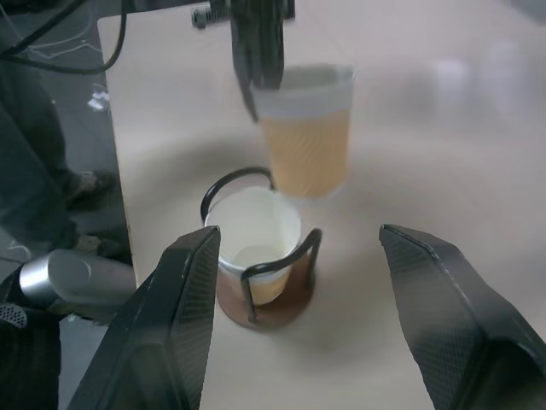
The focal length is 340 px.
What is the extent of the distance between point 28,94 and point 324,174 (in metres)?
0.96

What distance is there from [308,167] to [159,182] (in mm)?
250

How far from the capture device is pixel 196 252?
78 millimetres

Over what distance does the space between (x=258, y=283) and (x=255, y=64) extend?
15.1 cm

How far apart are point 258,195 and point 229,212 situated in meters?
0.03

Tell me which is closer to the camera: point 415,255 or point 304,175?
point 415,255

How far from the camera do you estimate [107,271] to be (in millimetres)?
510

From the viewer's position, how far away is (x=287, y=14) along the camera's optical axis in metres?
0.21

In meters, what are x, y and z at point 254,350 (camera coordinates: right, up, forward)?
(-0.013, -0.133, 0.307)

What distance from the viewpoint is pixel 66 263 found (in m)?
0.48

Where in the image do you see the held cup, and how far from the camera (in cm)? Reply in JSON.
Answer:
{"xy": [308, 137], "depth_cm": 21.4}

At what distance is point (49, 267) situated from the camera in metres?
0.46

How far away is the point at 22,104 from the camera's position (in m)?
0.86

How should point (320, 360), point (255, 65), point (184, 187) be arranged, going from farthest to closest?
point (184, 187) > point (320, 360) > point (255, 65)

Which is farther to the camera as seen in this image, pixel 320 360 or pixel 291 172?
pixel 320 360

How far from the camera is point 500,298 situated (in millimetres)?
63

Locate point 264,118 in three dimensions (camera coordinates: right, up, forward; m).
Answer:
(-0.003, 0.055, 0.214)

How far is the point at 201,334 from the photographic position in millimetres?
76
